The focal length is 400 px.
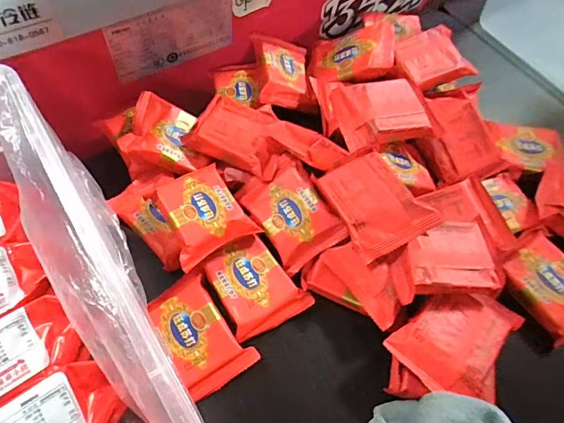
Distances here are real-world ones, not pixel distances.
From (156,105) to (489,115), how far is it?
1.650ft

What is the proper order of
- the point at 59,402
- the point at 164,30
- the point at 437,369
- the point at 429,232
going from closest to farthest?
the point at 59,402 → the point at 437,369 → the point at 429,232 → the point at 164,30

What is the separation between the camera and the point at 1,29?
27.1 cm

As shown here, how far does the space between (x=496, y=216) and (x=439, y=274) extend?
8.7 centimetres

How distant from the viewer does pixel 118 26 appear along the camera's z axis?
33.3cm

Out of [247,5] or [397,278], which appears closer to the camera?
[397,278]

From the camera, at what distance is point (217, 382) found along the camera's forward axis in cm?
29.0

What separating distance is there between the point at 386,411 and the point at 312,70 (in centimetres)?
32.0

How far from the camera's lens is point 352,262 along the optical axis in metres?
0.319

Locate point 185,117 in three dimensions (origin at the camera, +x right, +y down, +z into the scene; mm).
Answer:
(-92, -90, 375)

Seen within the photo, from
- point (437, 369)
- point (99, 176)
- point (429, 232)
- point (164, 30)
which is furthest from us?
point (99, 176)

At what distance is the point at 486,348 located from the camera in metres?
0.296

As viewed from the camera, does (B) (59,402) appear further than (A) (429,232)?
No

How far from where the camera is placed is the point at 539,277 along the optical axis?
1.148ft

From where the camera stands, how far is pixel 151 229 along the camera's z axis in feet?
1.093

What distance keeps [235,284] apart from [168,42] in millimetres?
237

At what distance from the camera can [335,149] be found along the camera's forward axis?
336 mm

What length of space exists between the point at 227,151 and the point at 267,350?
17.6 cm

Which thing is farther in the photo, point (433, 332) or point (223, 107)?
point (223, 107)

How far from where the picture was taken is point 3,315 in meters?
0.248

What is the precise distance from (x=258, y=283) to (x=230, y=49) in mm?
257

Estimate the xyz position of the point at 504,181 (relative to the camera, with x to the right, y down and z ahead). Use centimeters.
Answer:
(20.8, -2.8, 39.2)

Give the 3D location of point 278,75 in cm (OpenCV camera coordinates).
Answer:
(-0.4, -13.9, 40.9)
